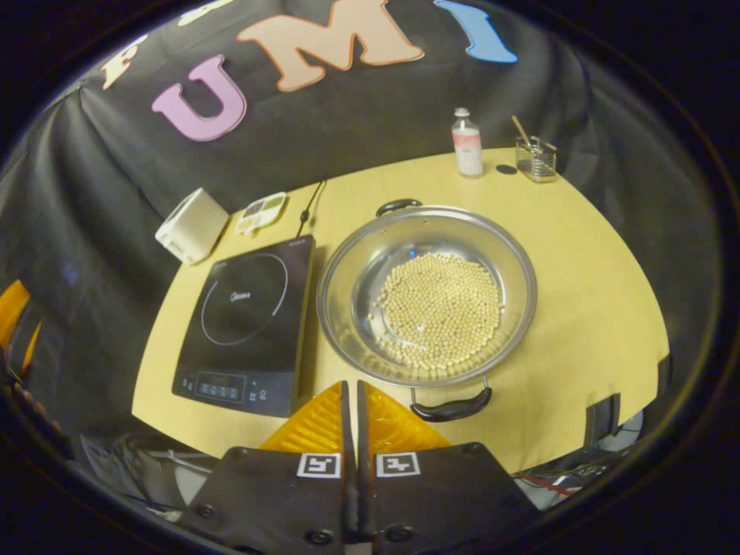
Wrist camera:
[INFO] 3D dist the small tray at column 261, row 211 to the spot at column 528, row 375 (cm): 74.9
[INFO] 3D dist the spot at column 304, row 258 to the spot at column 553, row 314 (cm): 40.3
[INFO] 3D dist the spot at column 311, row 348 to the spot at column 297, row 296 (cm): 9.0
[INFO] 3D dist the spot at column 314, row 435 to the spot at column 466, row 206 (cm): 51.0
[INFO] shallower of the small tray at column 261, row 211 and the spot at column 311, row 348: spot at column 311, row 348
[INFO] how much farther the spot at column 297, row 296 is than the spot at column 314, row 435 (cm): 27.3
